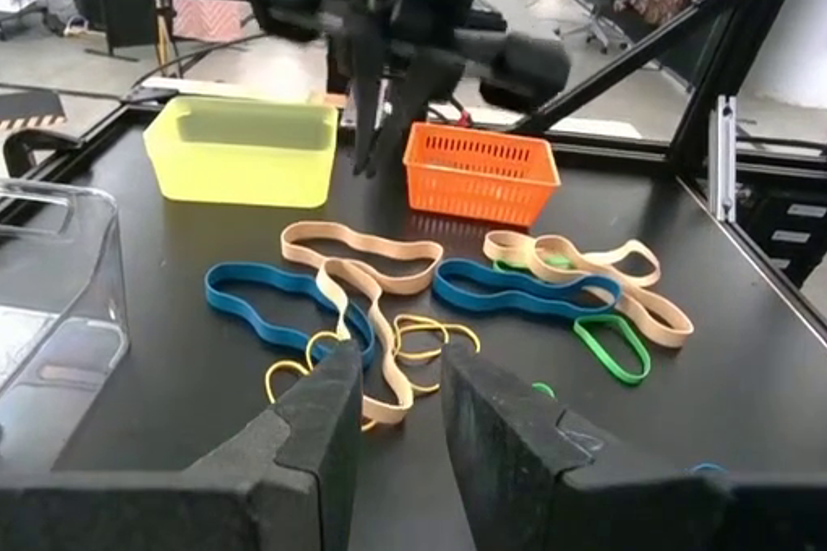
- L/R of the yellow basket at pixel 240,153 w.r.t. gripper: left
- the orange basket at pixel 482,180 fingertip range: 0.434 meters
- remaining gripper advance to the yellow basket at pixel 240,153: 0.417 meters
